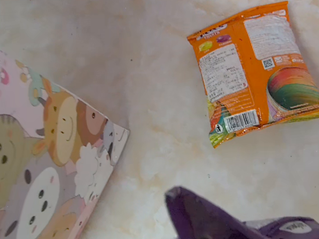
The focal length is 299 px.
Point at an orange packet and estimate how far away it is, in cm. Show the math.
Position in the image: (258, 75)
Edge pixels: (204, 86), (303, 58)
Apparent size = sqrt((303 - 204)^2 + (86 - 58)^2) = 103 px
True size: about 11.6 cm
Depth = focal length * true size / apparent size = 299 * 11.6 / 103 = 33.7 cm
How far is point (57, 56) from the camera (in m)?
0.446
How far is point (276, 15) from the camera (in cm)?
37.6
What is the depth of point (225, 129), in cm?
32.0
